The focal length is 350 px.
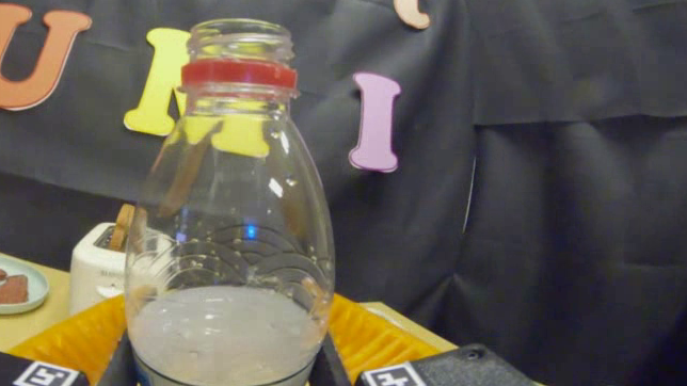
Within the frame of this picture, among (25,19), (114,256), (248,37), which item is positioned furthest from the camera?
(25,19)

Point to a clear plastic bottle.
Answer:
[227, 258]

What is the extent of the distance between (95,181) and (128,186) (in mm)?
75

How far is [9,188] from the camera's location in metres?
0.489

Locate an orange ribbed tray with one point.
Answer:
[385, 343]

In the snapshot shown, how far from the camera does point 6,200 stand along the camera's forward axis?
48.8 centimetres

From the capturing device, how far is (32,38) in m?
0.482

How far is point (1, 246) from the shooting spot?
48.4cm

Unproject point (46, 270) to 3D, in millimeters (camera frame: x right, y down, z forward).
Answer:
(-529, 193, 465)

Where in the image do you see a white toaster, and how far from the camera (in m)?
(95,263), 0.320 m

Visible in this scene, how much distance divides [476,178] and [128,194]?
1029mm

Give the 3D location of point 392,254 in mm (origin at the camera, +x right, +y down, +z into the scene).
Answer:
(148, 201, 999)

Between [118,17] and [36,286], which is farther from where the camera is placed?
[118,17]

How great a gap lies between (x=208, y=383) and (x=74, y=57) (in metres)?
0.827

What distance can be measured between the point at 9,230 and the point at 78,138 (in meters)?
0.301

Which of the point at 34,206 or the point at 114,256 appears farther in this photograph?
the point at 34,206

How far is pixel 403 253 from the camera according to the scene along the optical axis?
102.1 cm

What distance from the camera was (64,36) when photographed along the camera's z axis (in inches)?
20.68

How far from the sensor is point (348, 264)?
929 millimetres

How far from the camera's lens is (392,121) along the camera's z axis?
0.968 m
